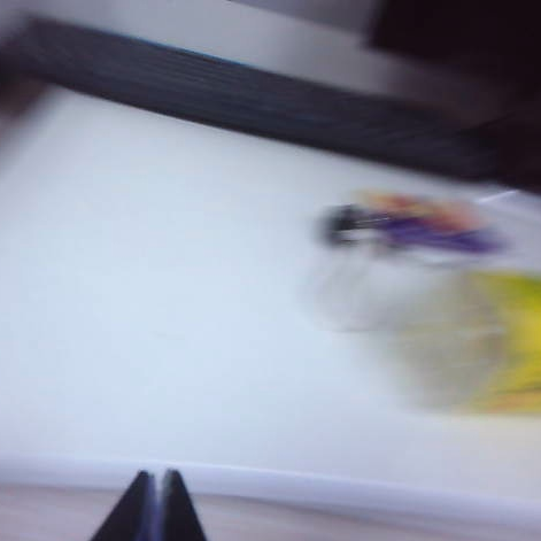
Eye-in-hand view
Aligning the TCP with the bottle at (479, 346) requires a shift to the right.
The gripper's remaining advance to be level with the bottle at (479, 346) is 11.5 centimeters.
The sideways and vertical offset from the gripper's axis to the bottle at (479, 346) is 12.0 centimeters to the right and 5.3 centimeters down.
